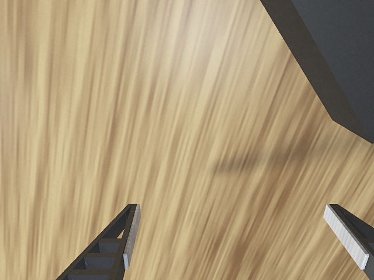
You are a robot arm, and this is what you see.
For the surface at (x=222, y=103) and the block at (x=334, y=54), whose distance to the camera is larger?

The surface at (x=222, y=103) sits farther back.

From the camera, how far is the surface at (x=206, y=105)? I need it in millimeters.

Looks like 121 millimeters.

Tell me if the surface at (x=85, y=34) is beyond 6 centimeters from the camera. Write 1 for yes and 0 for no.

1

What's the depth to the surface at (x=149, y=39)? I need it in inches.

About 4 inches from the camera.

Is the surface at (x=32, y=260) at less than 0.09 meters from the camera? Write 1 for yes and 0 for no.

0

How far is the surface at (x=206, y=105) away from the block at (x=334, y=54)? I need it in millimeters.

Around 53 millimeters.

